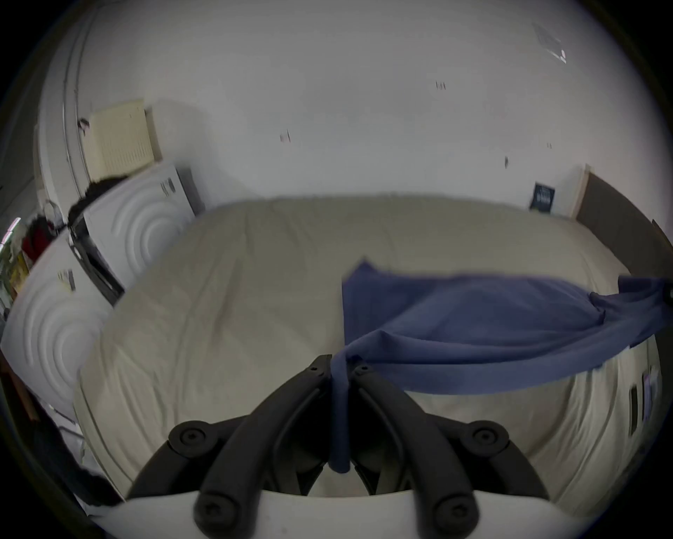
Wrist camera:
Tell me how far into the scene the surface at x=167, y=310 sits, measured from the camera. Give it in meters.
The camera is 0.291 m from the surface at x=167, y=310.

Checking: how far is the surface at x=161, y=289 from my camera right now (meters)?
Roughly 0.334 m from the viewpoint.

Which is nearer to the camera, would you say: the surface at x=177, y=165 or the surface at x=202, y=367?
the surface at x=202, y=367

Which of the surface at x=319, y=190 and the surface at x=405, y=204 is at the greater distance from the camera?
The surface at x=319, y=190 lies farther out.

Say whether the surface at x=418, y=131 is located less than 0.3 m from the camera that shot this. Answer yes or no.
No.

